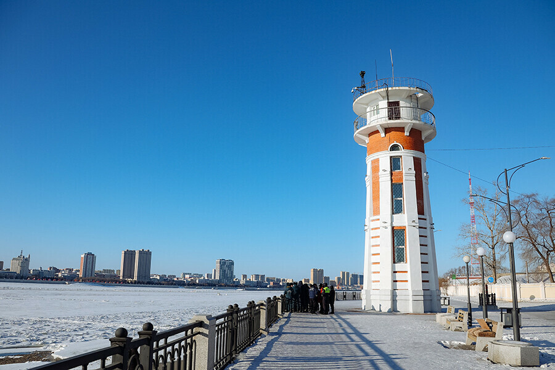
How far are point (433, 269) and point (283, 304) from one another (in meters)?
10.1

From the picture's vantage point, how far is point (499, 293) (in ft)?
158

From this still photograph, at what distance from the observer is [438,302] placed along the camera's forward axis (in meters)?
25.5

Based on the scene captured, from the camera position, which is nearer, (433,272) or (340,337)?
(340,337)

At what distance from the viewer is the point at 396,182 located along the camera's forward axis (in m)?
26.3

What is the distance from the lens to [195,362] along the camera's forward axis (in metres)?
7.09

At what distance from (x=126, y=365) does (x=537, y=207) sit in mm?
48850

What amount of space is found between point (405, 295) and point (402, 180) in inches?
280

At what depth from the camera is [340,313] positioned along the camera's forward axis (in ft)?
78.5

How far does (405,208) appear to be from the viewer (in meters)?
25.8

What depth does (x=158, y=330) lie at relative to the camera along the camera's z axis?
1507 centimetres

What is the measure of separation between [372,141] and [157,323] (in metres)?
17.7

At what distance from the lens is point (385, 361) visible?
29.6 feet

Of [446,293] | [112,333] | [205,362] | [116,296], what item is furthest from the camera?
[446,293]

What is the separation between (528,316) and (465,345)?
15.3 metres

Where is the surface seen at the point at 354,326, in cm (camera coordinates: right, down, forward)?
(310, 566, 1642)

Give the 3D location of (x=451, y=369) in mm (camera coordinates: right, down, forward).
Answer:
(3572, 3775, 8414)

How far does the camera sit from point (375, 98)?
28.0 metres

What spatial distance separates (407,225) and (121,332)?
77.4 ft

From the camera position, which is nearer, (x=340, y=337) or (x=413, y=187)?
(x=340, y=337)

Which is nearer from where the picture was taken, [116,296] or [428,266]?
[428,266]

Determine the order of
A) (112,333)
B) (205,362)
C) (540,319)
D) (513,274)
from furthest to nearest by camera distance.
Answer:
(540,319) > (112,333) > (513,274) > (205,362)

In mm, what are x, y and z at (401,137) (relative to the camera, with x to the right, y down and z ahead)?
(8067, -3063, 26641)
